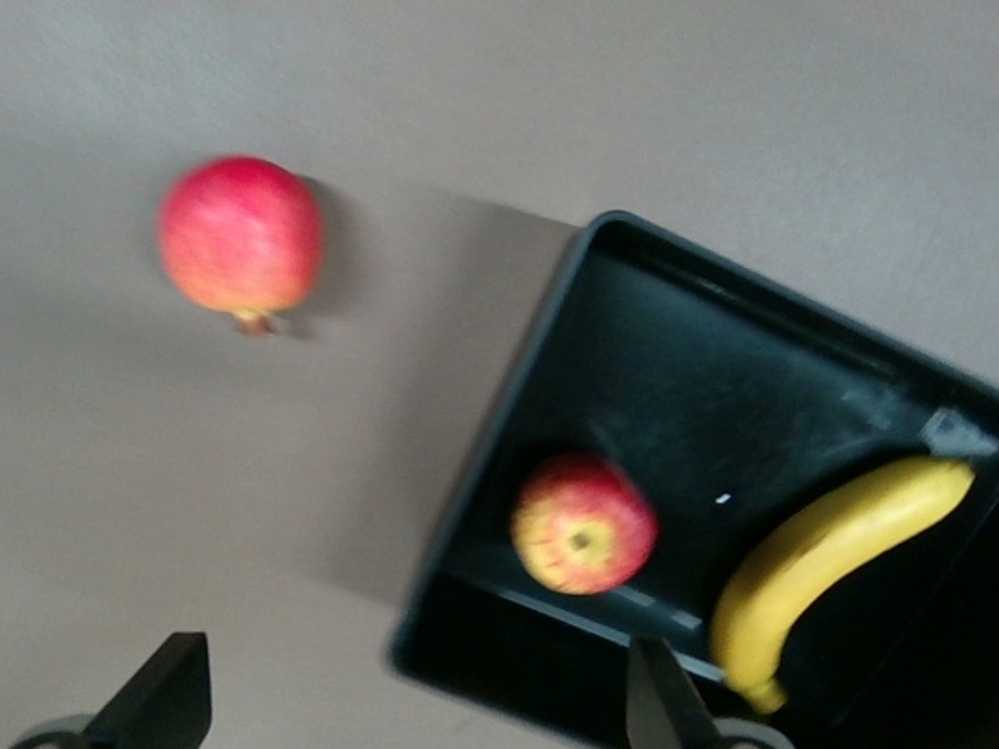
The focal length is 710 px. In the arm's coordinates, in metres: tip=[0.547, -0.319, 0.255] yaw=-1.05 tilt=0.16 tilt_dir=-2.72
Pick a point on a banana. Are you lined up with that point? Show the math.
Banana: pixel (900, 498)
Where the gripper would land: (451, 403)
Gap right in the picture ≈ 0.244 m
Gap up in the picture ≈ -0.048 m
Picture right, in the arm's axes = (cos(yaw), sin(yaw)) = (cos(-1.05), sin(-1.05)) = (0.498, -0.867)
Picture up, in the arm's axes = (-sin(yaw), cos(yaw)) = (0.867, 0.498)
Move = gap right × picture right + gap up × picture up = 0.244 × (0.498, -0.867) + (-0.048) × (0.867, 0.498) = (0.080, -0.235) m
New position = tip + move = (0.547, -0.319) + (0.080, -0.235) = (0.627, -0.554) m
Length of the move = √(0.080² + (-0.235)²) = 0.248 m
Lined up (within 0.02 m)? 0.248 ≥ 0.02, so no
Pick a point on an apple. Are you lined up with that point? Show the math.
Apple: pixel (581, 520)
Where the gripper would land: (451, 403)
Gap right in the picture ≈ 0.066 m
Gap up in the picture ≈ -0.046 m
Picture right, in the arm's axes = (cos(yaw), sin(yaw)) = (cos(-1.05), sin(-1.05)) = (0.498, -0.867)
Picture up, in the arm's axes = (-sin(yaw), cos(yaw)) = (0.867, 0.498)
Move = gap right × picture right + gap up × picture up = 0.066 × (0.498, -0.867) + (-0.046) × (0.867, 0.498) = (-0.007, -0.080) m
New position = tip + move = (0.547, -0.319) + (-0.007, -0.080) = (0.540, -0.399) m
Length of the move = √((-0.007)² + (-0.080)²) = 0.080 m
Lined up (within 0.02 m)? 0.080 ≥ 0.02, so no
